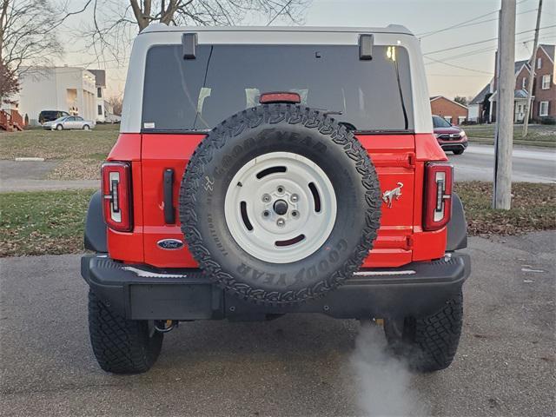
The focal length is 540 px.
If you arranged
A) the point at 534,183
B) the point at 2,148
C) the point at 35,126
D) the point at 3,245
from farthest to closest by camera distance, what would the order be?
the point at 35,126
the point at 2,148
the point at 534,183
the point at 3,245

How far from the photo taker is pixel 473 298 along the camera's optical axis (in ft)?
16.2

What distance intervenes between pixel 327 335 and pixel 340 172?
1.83 metres

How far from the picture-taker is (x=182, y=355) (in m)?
3.71

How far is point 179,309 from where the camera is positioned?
284cm

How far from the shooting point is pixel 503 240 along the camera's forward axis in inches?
283

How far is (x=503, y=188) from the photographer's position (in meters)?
8.70

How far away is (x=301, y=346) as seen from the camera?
387 centimetres

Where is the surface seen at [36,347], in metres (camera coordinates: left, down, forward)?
(1.71, 0.98, 3.87)

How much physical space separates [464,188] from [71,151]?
1626cm

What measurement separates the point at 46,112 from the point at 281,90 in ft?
184

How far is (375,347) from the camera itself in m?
3.84

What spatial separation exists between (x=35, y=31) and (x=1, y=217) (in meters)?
40.3

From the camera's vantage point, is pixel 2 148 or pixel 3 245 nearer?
pixel 3 245

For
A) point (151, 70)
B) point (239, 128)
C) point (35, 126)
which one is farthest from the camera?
point (35, 126)

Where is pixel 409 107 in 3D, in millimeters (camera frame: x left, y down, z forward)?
(-741, -570, 3068)

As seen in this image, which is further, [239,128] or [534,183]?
[534,183]

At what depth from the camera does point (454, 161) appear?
18297 millimetres

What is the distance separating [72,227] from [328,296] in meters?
5.94

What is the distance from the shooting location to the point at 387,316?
9.53ft

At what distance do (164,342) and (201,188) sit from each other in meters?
1.79

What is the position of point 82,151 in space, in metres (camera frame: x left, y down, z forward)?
(7.91, -2.30, 22.00)

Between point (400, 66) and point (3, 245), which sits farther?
point (3, 245)
